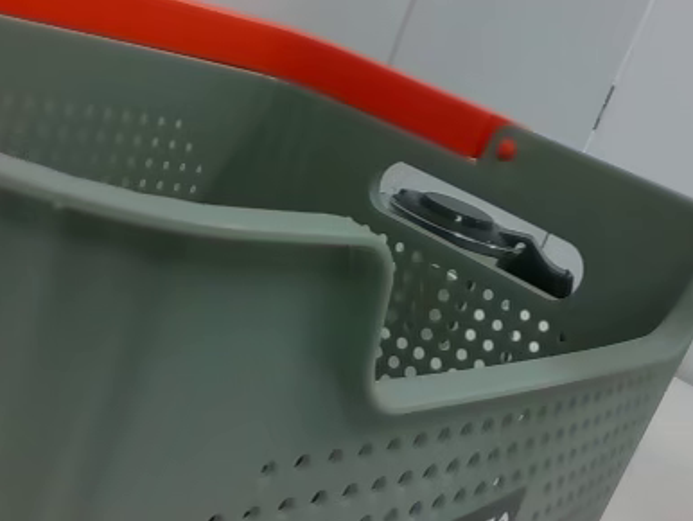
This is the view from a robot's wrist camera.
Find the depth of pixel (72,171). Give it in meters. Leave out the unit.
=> 0.456
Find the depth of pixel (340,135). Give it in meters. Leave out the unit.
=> 0.523
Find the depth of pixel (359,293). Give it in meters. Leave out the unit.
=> 0.192
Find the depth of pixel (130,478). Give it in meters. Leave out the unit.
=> 0.178
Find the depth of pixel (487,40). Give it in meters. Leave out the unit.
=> 0.754
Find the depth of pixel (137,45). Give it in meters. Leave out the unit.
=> 0.457
